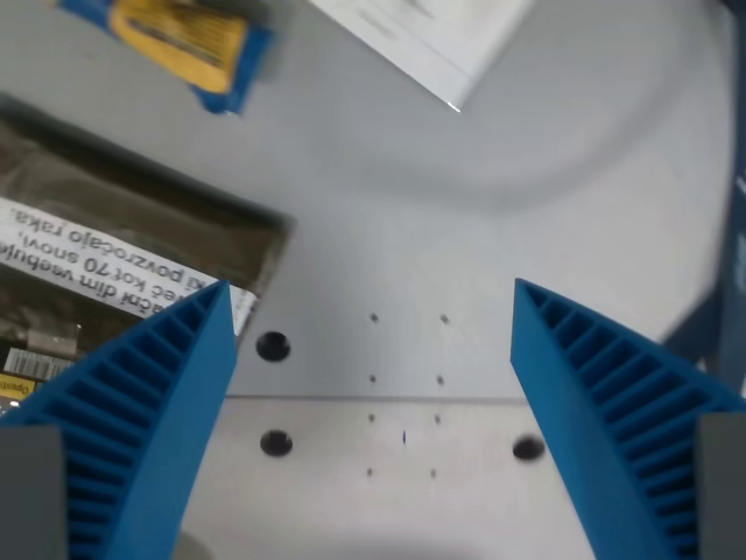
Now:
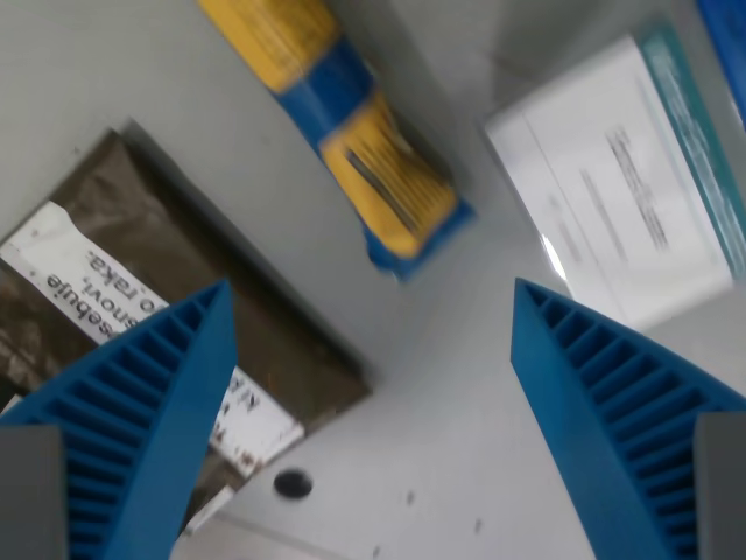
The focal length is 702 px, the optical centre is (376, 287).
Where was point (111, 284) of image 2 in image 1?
[39, 229]
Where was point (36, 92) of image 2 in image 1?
out of view
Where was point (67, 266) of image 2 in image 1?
[3, 230]
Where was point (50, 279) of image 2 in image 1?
out of view
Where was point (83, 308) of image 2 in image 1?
[33, 260]
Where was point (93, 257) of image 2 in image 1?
[16, 212]
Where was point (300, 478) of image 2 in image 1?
[276, 340]
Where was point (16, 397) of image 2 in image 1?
[13, 349]
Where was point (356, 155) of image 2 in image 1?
[135, 20]
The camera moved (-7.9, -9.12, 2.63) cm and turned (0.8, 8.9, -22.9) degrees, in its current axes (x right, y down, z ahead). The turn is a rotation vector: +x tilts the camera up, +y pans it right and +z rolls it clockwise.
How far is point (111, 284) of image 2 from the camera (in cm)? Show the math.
Same point in image 1: (39, 229)
Lens distortion: small
With the camera's turn undone = (39, 229) rotated by (-0.8, -8.9, 22.9) degrees = (-49, 74)
Shift in y = 74 − 284 = -210 px
Pixels from centre = 74 − 287 = -213 px
Depth = (focal length × move down − pixels from centre × move ahead) / shift = (702 × (-9.12) − (-213) × 2.63) / (-210) = (-6402.24 − (-560.19)) / (-210) = -5842.05 / (-210) = 27.8 cm
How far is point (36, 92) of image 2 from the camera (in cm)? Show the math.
Same point in image 1: out of view, so can't triangulate
Depth by eye ≈ 25.8 cm
